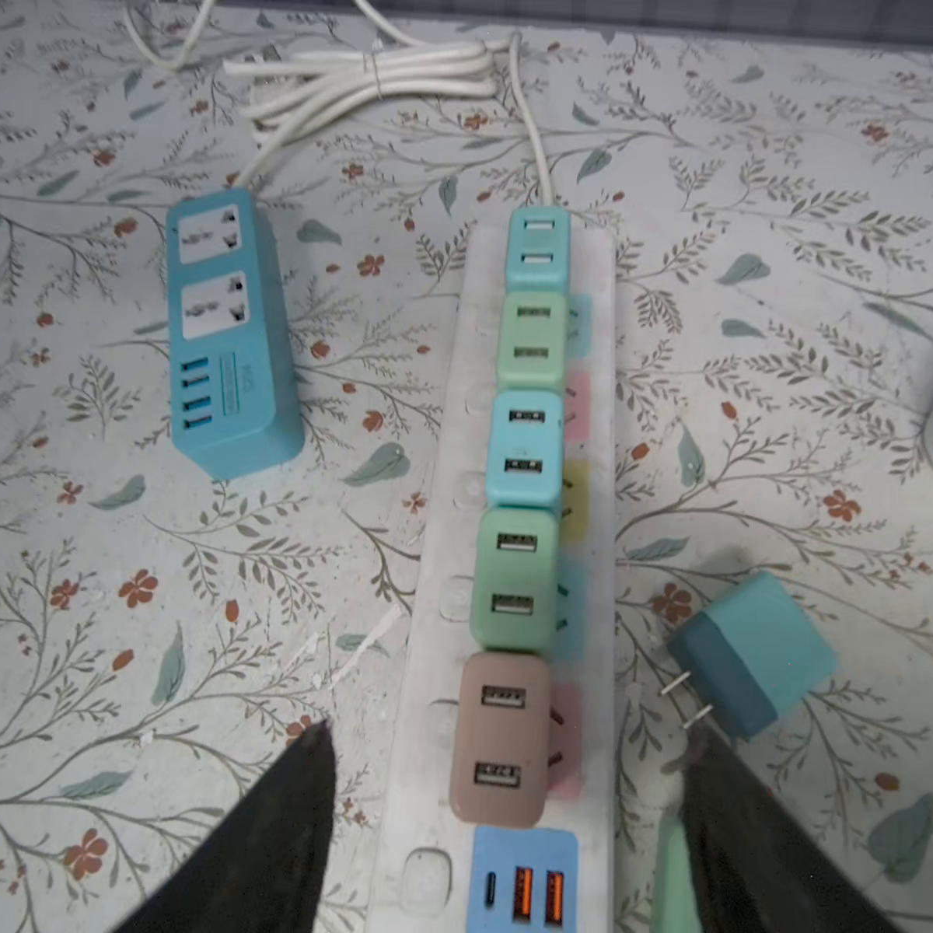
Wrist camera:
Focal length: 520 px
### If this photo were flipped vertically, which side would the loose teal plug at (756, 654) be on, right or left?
right

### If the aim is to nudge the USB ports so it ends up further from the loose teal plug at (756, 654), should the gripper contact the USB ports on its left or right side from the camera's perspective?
right

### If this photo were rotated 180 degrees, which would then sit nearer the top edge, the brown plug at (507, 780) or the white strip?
the brown plug

